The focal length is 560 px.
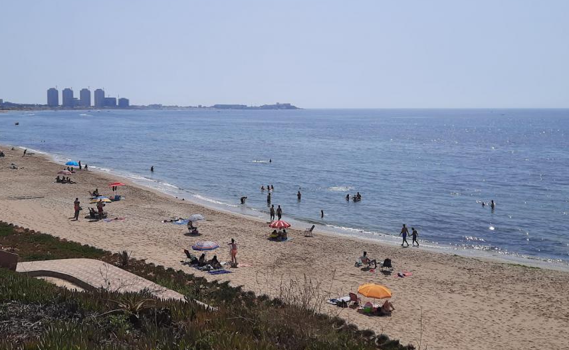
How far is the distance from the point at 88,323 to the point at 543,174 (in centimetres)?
6779

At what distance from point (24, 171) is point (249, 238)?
35188 mm

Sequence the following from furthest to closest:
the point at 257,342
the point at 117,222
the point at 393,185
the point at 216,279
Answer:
the point at 393,185
the point at 117,222
the point at 216,279
the point at 257,342

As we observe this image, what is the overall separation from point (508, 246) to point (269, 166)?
41.3 metres

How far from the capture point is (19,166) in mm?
60359

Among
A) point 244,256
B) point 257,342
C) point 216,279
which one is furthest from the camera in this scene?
point 244,256

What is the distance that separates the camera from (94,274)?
1618 centimetres

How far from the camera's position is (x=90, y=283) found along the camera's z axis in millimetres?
14770

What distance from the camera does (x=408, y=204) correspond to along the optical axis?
154ft

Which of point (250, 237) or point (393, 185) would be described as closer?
point (250, 237)

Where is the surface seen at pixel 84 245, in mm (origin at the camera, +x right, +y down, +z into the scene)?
(-8909, 3137, 24569)

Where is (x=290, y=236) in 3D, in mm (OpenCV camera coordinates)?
(371, 3685, 33158)

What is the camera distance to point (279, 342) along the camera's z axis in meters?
9.14

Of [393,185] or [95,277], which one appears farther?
[393,185]

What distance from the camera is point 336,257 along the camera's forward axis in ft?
93.1

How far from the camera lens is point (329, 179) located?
6161 cm

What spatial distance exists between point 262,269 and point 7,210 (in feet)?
62.8

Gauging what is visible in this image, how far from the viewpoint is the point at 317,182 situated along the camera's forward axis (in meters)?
59.2

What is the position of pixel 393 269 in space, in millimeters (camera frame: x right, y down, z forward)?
(5113, 4430, 26186)

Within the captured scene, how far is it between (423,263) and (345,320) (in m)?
11.4

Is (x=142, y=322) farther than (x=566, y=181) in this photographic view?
No

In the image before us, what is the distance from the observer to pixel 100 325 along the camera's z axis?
8783mm

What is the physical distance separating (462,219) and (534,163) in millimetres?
44609
